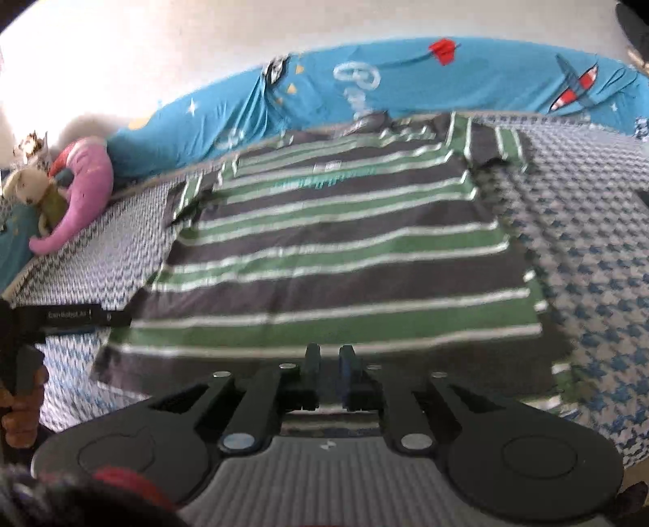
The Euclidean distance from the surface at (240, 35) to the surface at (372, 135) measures 0.42 m.
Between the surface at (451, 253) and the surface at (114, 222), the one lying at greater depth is the surface at (114, 222).
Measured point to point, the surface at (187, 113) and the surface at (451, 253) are 0.63 m apart.
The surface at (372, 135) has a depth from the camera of 0.43 m.
